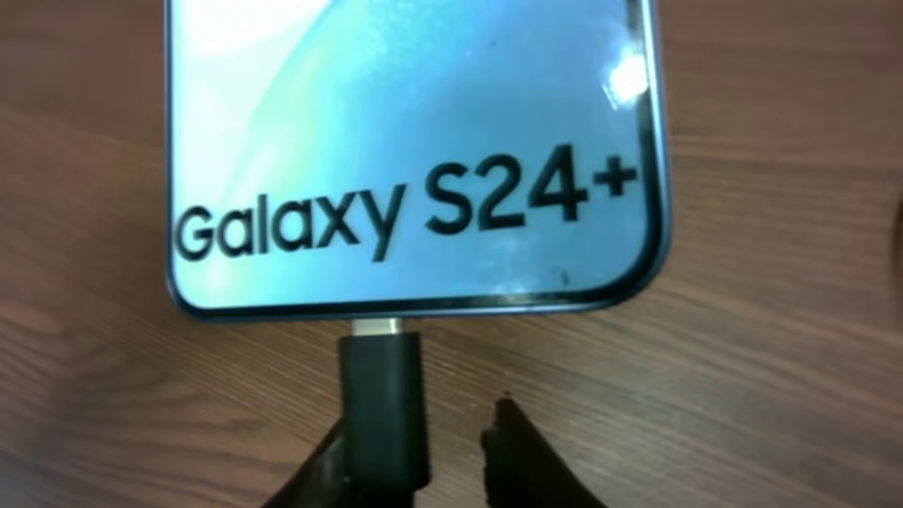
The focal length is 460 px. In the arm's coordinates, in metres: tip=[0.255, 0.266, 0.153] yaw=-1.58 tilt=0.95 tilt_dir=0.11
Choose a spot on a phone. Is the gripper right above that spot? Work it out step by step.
Phone: at (418, 157)
Going straight down, the gripper lands at: (446, 419)
Offset right in the picture ~ 0.004 m
Offset up in the picture ~ 0.028 m
Picture right, in the arm's axes = (cos(yaw), sin(yaw)) = (cos(-1.58), sin(-1.58)) = (-0.009, -1.000)
Picture up, in the arm's axes = (-sin(yaw), cos(yaw)) = (1.000, -0.009)
Move = offset right * picture right + offset up * picture up = 0.004 * (-0.009, -1.000) + 0.028 * (1.000, -0.009) = (0.028, -0.004) m
Goal = tip + move = (0.255, 0.266) + (0.028, -0.004) = (0.283, 0.262) m
Length of the move = sqrt(0.028**2 + (-0.004)**2) = 0.028 m
Lined up (within 0.02 m)? 0.028 >= 0.02, so no
